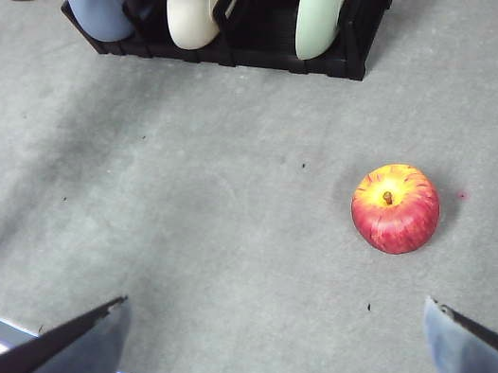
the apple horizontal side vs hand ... right
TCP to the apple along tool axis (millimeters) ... 203
